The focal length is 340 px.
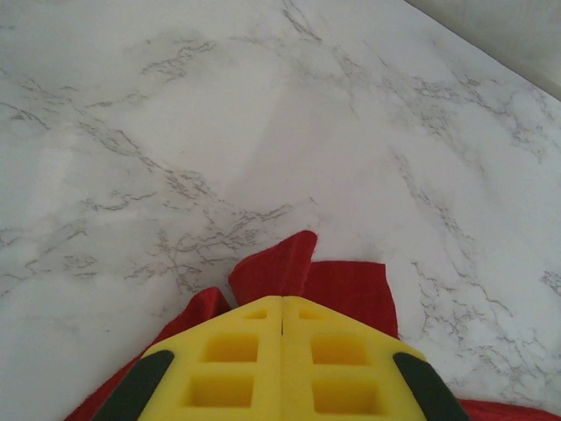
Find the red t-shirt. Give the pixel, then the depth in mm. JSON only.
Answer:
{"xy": [351, 288], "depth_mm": 224}

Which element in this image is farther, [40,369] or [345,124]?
[345,124]

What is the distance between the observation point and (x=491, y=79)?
0.28 m

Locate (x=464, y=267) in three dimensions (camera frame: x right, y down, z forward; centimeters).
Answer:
(14.5, 4.5, 26.6)

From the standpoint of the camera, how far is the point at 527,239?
29.8 cm

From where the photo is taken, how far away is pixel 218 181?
7.54 inches

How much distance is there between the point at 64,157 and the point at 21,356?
0.09m

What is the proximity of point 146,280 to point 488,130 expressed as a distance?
0.28 metres

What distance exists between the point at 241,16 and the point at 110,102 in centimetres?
9.1

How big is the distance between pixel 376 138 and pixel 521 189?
16.1 centimetres

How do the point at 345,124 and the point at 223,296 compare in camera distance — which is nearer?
the point at 223,296

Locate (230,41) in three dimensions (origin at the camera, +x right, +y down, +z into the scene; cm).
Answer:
(-2.8, -9.6, 19.6)

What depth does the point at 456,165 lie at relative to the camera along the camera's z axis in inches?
10.44

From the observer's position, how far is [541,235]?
1.004 feet

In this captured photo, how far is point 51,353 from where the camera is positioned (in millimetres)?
158

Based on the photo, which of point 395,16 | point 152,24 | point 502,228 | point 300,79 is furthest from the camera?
point 502,228

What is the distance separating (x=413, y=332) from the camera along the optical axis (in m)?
0.24

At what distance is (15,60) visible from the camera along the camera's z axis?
155 mm
